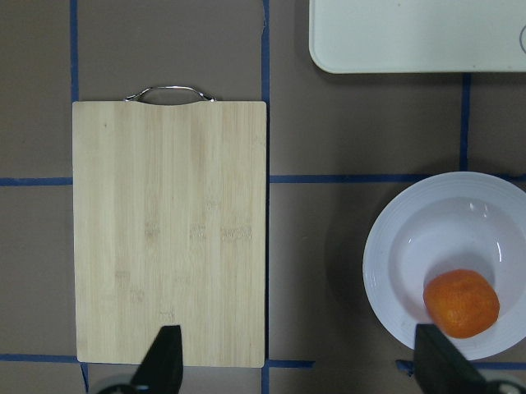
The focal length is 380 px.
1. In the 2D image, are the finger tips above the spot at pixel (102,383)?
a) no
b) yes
b
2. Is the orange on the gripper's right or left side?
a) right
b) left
a
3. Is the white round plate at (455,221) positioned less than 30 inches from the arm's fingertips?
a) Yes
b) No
a
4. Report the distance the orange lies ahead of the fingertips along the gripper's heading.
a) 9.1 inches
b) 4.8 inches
a
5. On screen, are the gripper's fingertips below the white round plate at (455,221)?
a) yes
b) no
a
